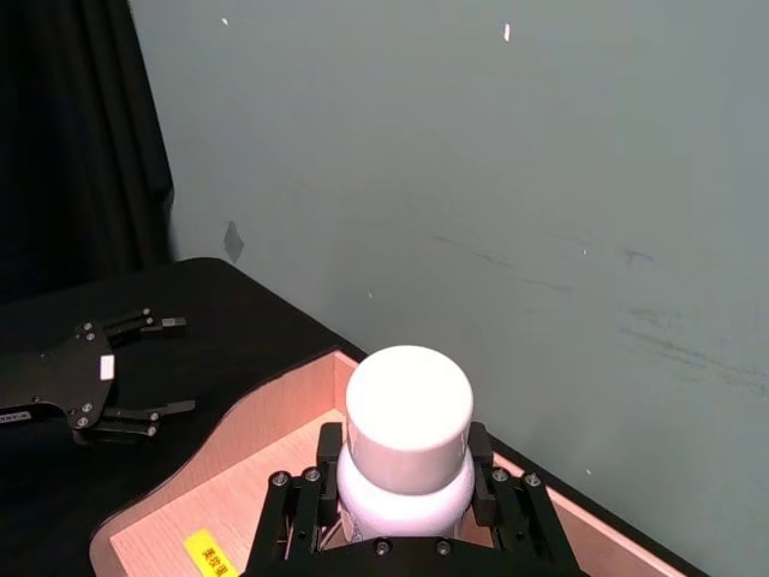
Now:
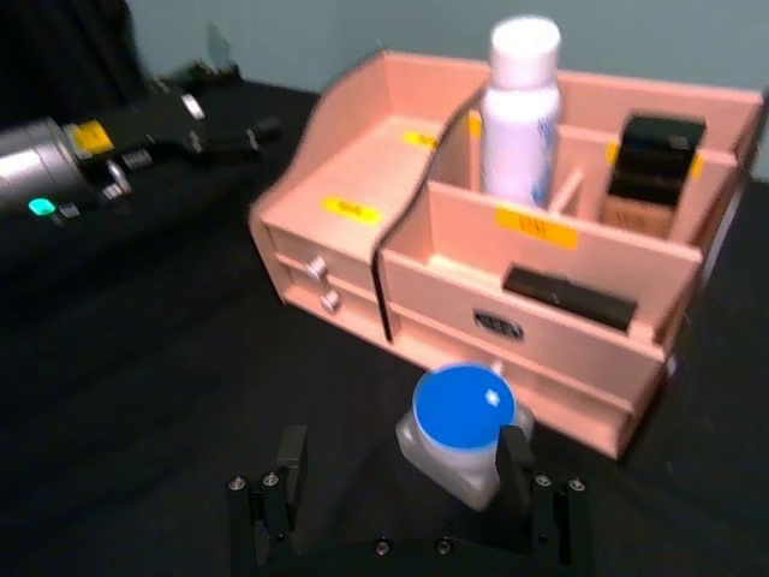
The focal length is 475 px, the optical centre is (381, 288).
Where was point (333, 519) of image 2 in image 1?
out of view
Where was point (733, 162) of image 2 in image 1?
out of view
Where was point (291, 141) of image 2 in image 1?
[253, 369]
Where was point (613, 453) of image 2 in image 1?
out of view
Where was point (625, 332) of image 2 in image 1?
out of view
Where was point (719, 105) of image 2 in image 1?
out of view
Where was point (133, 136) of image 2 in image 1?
[20, 393]
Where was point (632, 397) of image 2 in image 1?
out of view
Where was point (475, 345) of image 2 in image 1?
out of view
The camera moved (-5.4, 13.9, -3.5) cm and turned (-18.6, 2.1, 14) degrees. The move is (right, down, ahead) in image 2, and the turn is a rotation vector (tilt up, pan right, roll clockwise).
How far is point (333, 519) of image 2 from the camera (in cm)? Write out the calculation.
Match in image 1: out of view, so can't triangulate
Depth by eye: about 27.2 cm
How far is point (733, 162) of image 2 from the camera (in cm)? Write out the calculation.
Match in image 1: out of view, so can't triangulate
Depth by eye: about 24.8 cm
